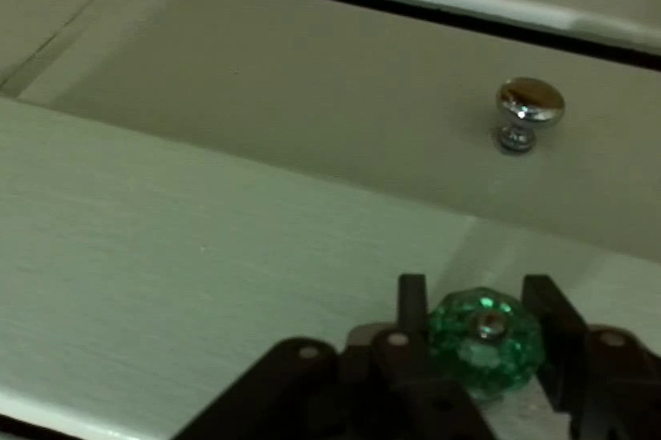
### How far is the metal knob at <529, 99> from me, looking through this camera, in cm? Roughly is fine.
26

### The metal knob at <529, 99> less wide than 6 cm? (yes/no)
yes

